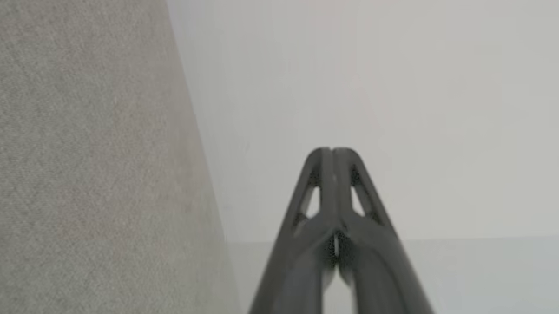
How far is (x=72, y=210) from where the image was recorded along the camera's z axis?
248mm

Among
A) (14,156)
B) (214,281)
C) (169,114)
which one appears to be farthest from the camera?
(214,281)

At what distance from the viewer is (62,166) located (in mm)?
238

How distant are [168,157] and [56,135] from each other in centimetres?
14.6

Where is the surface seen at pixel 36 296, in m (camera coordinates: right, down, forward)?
(-0.114, 0.065, 0.227)

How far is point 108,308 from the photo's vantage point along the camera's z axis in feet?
0.956

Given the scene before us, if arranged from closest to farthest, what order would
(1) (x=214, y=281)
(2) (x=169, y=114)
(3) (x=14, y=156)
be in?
(3) (x=14, y=156)
(2) (x=169, y=114)
(1) (x=214, y=281)

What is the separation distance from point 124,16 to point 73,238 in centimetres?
14.5

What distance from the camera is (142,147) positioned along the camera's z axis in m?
0.327

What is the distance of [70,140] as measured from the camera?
0.794 ft

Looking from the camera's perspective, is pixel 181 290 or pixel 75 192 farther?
pixel 181 290

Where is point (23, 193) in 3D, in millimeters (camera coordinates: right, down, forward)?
(-116, 16, 213)

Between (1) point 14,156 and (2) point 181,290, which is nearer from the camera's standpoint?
(1) point 14,156

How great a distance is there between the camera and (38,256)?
0.226 meters

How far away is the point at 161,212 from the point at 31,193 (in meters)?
0.146

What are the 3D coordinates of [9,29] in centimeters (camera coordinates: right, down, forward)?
(-11.9, -5.7, 19.5)

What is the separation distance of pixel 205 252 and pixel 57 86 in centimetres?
29.7

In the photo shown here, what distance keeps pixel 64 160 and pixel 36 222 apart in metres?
0.034

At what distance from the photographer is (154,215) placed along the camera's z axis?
347 mm

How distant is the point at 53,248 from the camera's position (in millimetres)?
236

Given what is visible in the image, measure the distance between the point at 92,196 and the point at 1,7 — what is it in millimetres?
114

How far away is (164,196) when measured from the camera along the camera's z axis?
368mm
